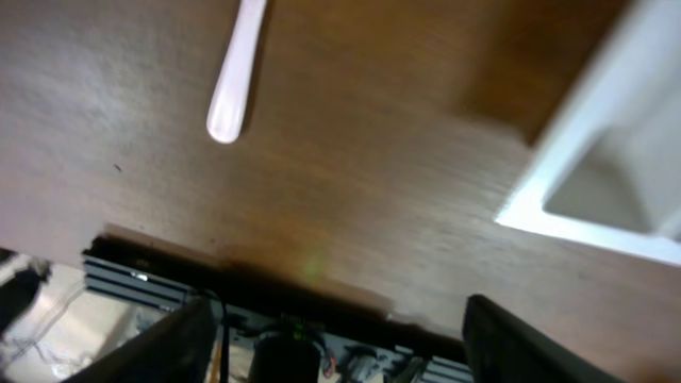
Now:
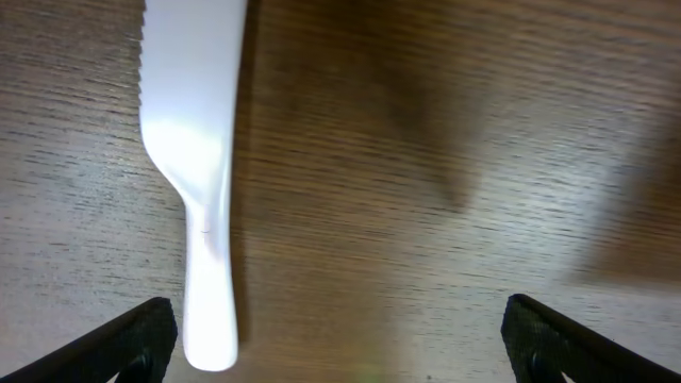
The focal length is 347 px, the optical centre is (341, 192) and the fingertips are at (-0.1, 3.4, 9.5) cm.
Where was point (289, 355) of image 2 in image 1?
[271, 147]
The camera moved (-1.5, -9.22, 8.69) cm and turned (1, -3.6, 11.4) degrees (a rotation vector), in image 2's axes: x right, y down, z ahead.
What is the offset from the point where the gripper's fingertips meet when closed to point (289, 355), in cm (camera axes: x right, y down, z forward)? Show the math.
Same point in image 1: (271, 147)
Lens distortion: small
Without the rotation = (271, 147) rotated by (-1, 3.6, -11.4) degrees = (287, 166)
Disparity in y = 166 − 355 = -189 px
Pixels from centre = 166 − 192 = -26 px
Depth = (focal length × move down − pixels from centre × move ahead) ÷ disparity = (347 × (-9.22) − (-26) × 8.69) ÷ (-189) = (-3199.34 − (-225.94)) ÷ (-189) = -2973.4 ÷ (-189) = 15.7 cm
Right of the camera = (x − centre x) × depth ÷ focal length = (289 − 341) × 15.7 ÷ 347 = -2.4 cm
Down from the camera = (y − centre y) × depth ÷ focal length = (355 − 192) × 15.7 ÷ 347 = 7.4 cm
Offset = (right, down, depth) − fingertips = (-2.4, 7.4, 15.7) − (-0.1, 3.4, 9.5) = (-2.3, 4.0, 6.2) cm
Between the fingers? no
